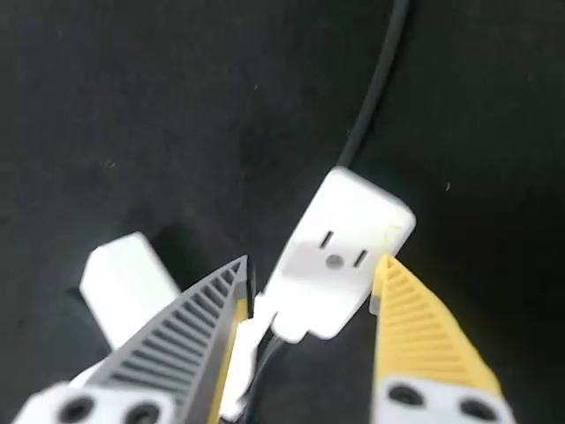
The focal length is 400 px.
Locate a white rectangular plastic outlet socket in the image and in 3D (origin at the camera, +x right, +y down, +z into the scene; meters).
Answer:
(349, 225), at (0.024, 0.006, 0.127)

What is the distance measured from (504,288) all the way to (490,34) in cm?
8.5

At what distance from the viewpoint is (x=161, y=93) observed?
7.26 inches

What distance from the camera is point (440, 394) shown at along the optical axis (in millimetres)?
73

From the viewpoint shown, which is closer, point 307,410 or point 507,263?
point 507,263

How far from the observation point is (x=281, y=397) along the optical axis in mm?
155

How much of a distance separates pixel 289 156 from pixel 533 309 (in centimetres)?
9.8

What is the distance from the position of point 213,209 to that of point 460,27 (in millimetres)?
115

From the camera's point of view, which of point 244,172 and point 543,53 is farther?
point 244,172

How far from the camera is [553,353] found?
0.124 meters

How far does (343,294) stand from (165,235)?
0.087m

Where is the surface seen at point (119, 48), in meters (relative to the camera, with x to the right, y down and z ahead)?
(-0.074, -0.076, 0.195)

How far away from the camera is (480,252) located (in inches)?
5.24

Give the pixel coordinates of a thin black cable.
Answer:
[375,88]

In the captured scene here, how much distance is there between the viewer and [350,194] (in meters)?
0.126

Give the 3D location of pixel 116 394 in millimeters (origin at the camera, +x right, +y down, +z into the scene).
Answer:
(-28, 34, 73)

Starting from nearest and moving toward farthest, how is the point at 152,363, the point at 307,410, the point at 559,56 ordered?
the point at 152,363 → the point at 559,56 → the point at 307,410

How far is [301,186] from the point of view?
15.7cm

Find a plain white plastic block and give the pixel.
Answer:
[124,286]

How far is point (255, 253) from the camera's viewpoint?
16.3 cm
